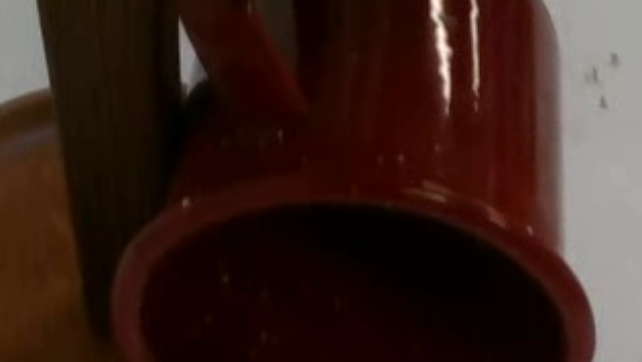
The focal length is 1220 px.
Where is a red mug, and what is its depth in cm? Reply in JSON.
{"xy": [348, 293], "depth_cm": 31.3}
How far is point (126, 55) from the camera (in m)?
0.236
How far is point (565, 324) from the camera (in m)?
0.242
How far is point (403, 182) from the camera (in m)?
0.225
